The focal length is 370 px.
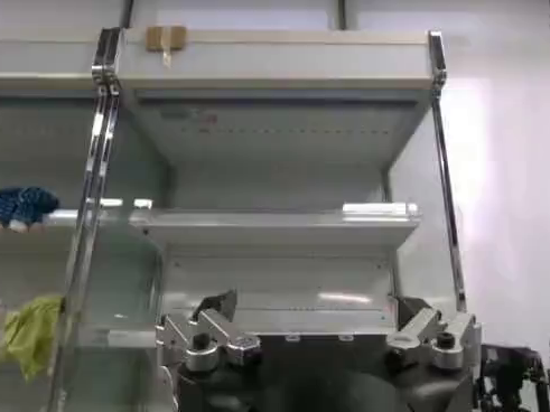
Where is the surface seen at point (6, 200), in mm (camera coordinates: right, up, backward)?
(-807, 15, -1138)

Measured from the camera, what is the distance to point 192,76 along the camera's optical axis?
1.070 metres

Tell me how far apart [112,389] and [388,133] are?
121.3 centimetres

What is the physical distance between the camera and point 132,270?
48.23 inches

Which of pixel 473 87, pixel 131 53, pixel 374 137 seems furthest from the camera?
pixel 473 87

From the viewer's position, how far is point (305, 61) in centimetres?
107.3

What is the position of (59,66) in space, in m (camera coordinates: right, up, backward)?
(-0.624, 0.405, -1.099)

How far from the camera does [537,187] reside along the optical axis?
175.0cm

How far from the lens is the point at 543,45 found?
1.999 meters

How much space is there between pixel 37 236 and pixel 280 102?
0.899 metres

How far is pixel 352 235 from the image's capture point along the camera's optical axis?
1.215 m

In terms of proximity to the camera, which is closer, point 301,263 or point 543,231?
point 301,263

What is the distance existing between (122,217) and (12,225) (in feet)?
1.016

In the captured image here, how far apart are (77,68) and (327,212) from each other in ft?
2.766

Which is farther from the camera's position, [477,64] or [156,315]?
[477,64]

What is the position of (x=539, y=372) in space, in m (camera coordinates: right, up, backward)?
(0.708, -0.445, -0.946)

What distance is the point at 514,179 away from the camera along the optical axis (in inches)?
69.39

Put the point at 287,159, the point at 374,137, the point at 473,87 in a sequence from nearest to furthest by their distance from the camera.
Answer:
1. the point at 374,137
2. the point at 287,159
3. the point at 473,87

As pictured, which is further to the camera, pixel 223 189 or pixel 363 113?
pixel 223 189

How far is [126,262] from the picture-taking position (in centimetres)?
117.9

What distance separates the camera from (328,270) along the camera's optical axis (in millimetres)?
1430

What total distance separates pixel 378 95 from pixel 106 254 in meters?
0.921

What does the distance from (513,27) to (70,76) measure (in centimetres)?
226.4
